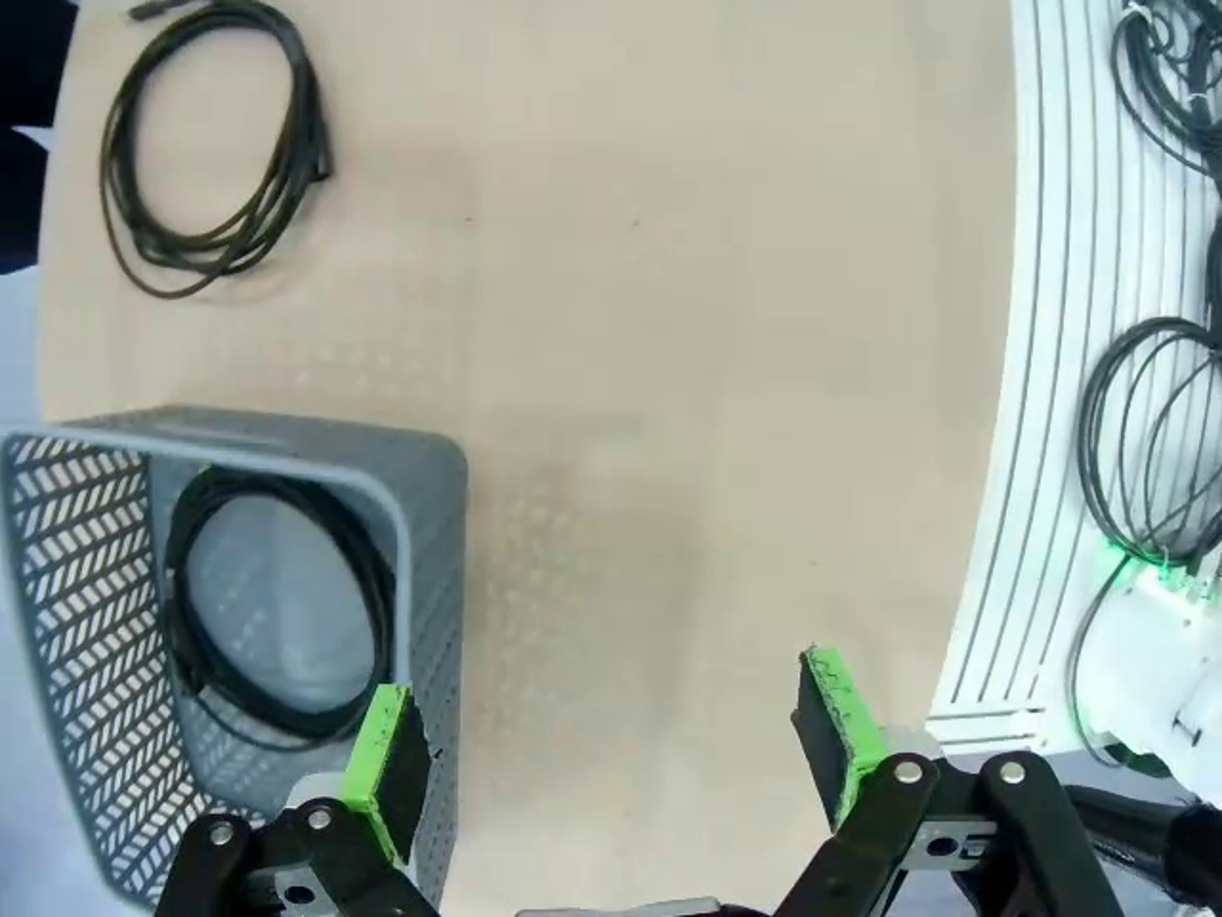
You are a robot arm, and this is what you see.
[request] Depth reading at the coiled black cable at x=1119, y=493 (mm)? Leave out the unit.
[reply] 508
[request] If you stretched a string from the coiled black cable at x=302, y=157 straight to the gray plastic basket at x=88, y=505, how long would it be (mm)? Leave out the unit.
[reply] 215
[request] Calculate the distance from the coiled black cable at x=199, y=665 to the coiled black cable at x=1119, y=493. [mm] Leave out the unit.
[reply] 730
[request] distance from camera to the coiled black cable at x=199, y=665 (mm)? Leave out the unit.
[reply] 362
